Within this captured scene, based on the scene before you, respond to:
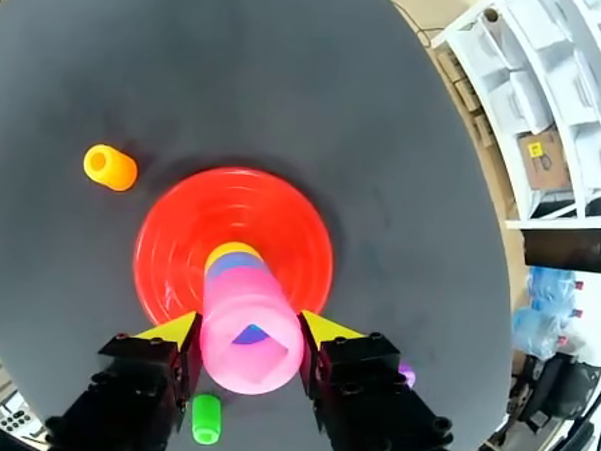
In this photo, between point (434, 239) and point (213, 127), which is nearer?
point (213, 127)

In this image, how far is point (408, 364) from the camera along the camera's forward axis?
0.297 metres

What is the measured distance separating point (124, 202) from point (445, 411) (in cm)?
51.2

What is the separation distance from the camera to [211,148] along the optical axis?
235 mm

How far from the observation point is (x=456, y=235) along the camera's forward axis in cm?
31.0

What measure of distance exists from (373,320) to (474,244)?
6.84 inches

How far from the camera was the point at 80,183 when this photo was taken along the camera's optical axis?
0.661 feet

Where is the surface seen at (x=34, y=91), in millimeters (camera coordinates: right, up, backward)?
(-285, 148, -176)

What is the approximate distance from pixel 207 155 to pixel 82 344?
0.231 meters

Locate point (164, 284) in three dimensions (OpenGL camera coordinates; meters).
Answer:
(-0.107, -0.049, -0.205)

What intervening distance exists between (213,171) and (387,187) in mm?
174

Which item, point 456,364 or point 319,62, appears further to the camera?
point 456,364

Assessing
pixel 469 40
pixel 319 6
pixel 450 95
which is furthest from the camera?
pixel 469 40

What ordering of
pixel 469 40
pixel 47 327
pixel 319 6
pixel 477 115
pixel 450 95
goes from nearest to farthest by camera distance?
pixel 47 327 → pixel 319 6 → pixel 450 95 → pixel 469 40 → pixel 477 115

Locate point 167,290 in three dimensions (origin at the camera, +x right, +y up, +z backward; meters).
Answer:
(-0.105, -0.054, -0.206)

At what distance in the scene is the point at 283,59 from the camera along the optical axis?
0.252m

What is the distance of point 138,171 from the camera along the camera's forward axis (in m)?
0.218

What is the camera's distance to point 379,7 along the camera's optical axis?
0.286 meters

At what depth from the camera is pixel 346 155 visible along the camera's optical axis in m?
0.269

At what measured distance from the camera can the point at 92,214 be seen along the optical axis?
0.206 m

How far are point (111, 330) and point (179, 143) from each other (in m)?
0.190

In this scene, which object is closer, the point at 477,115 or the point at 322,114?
the point at 322,114

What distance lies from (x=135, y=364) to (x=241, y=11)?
32.7 cm
